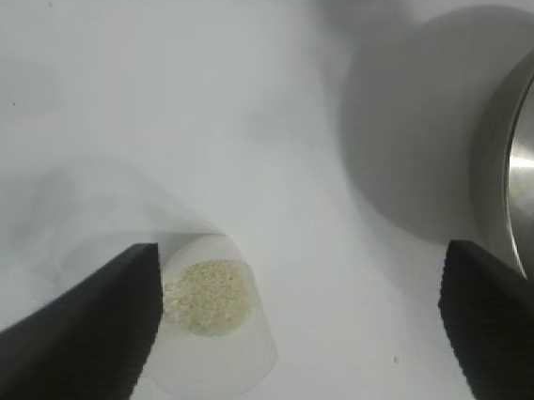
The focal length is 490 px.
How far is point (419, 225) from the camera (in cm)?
34.8
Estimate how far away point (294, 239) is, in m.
0.328
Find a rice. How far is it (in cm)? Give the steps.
Position in the image: (207, 295)
Edges: (210, 260), (210, 335)
Apparent size = 335 - 260 = 75 px
Real size ≈ 4.8 cm
Distance = focal length · real size / apparent size = 490 · 4.8 / 75 = 31.4 cm
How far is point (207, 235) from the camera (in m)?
0.315
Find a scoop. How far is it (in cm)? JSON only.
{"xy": [211, 326], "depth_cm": 30.4}
